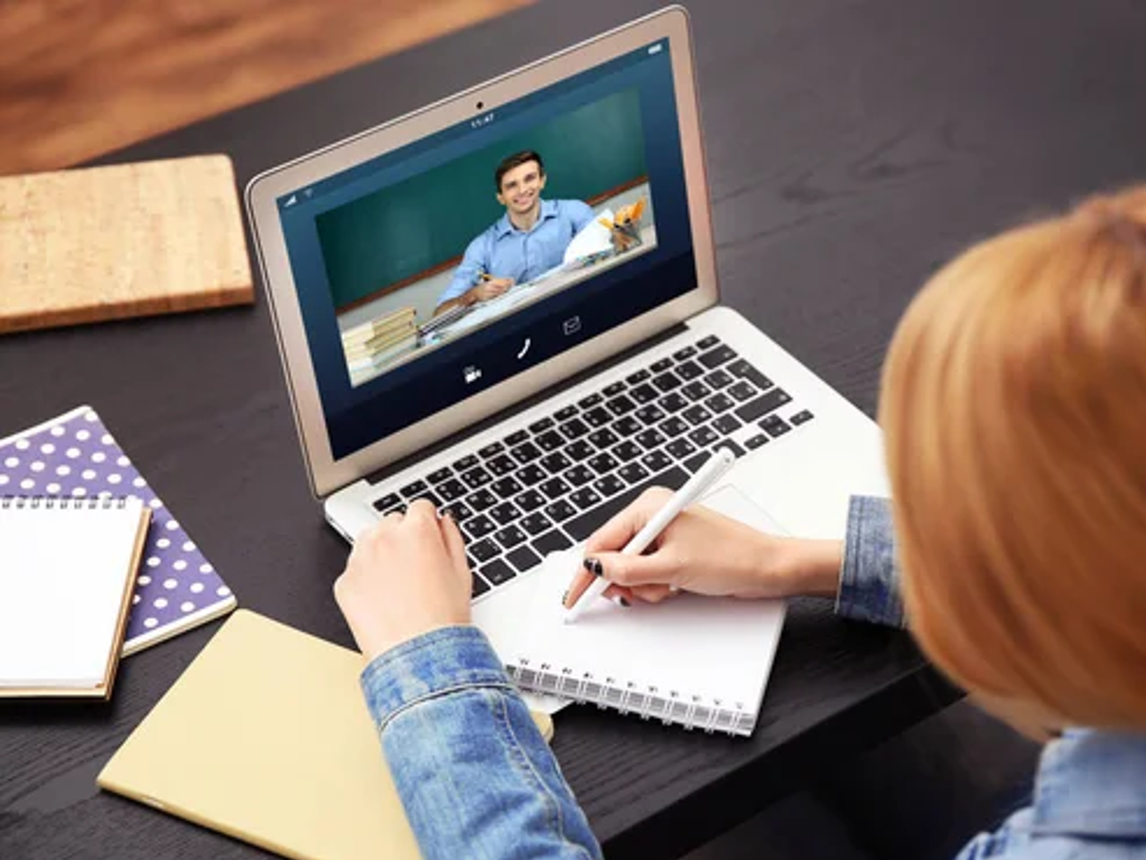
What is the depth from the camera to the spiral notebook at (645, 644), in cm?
106.0
